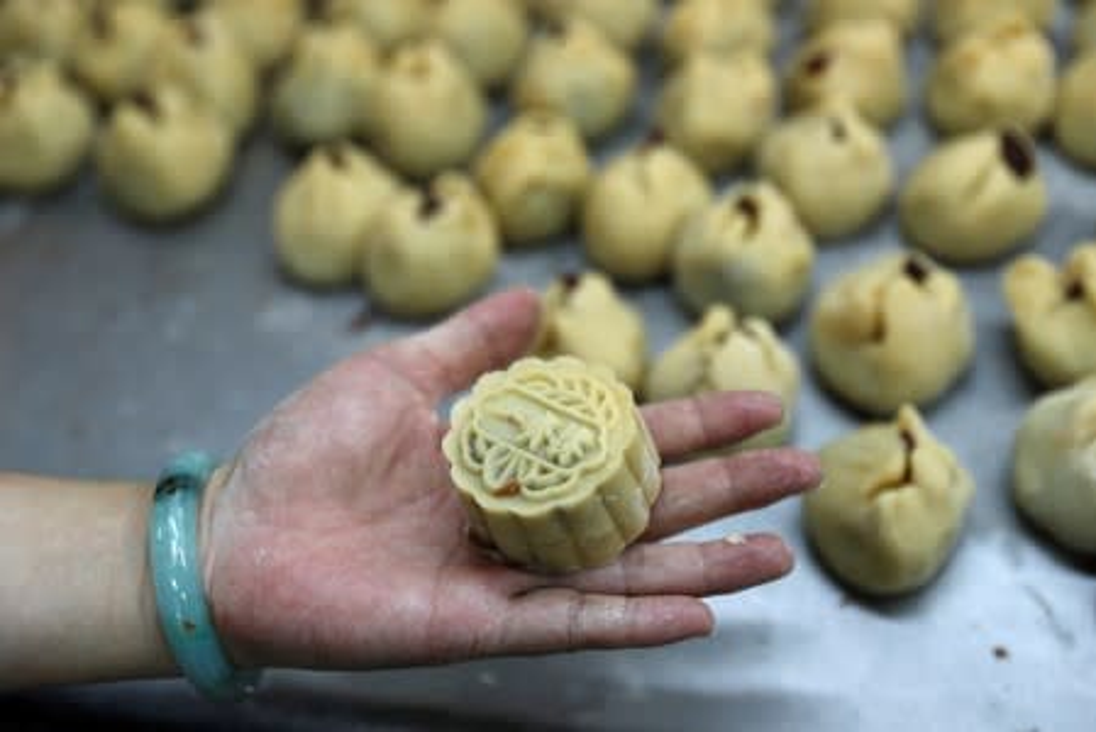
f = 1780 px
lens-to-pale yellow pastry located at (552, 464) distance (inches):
19
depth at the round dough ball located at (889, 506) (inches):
21
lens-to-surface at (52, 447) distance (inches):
25
